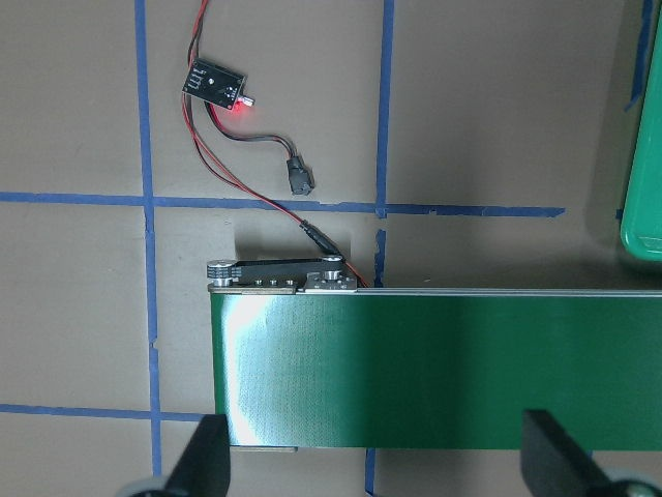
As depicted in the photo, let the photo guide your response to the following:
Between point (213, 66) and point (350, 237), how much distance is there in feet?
0.696

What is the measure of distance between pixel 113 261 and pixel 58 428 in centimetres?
20.9

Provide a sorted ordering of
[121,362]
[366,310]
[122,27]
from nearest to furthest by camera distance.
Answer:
[366,310], [122,27], [121,362]

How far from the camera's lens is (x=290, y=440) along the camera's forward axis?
0.450 meters

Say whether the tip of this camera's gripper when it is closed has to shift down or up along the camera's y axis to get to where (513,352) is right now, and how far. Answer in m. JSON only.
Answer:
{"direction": "down", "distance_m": 0.036}

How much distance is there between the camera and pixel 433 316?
429 millimetres

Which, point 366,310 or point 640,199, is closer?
point 366,310

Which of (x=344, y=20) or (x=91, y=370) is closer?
(x=344, y=20)

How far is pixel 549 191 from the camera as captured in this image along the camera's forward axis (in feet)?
1.577

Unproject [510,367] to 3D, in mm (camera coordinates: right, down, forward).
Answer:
(159, 108, 434)

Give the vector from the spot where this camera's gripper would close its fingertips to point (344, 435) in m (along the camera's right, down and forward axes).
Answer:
(-0.003, 0.117, 0.287)

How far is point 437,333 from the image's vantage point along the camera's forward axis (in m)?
0.431

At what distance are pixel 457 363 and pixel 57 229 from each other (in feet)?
1.400

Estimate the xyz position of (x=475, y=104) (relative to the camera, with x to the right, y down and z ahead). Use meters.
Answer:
(0.137, -0.141, 0.468)

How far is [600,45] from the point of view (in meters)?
0.456

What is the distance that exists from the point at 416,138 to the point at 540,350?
0.231 m

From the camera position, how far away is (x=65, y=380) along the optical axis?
53.0 centimetres

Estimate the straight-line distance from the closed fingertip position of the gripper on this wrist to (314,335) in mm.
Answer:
278

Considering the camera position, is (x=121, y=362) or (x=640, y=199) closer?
(x=640, y=199)

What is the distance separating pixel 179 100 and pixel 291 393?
1.001 feet

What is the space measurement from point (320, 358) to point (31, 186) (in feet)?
1.140

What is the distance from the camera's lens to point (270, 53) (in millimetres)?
465

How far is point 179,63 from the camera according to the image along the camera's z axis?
1.540 ft

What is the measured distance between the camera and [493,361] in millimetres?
434

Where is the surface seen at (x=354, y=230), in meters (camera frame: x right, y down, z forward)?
(0.019, -0.018, 0.493)

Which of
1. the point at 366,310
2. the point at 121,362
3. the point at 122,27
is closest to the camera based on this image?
the point at 366,310

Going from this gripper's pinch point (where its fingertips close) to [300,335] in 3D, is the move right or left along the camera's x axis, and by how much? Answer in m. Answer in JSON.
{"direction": "left", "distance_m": 0.044}
